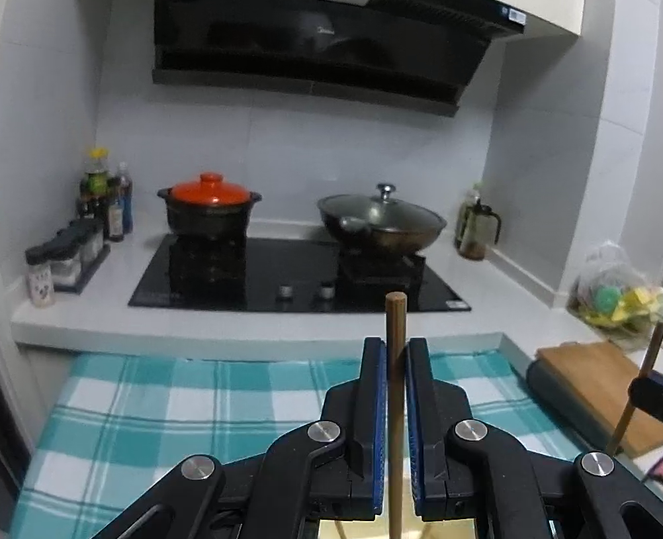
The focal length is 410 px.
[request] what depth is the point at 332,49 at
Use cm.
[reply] ~92.8 cm.
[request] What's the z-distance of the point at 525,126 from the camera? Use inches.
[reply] ~41.7 in.
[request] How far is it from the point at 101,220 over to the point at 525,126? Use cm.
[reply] ~120.9 cm.
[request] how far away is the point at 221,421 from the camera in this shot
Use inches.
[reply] ~23.0 in.
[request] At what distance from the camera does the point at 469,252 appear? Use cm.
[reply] ~125.3 cm.
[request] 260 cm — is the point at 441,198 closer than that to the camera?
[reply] Yes.
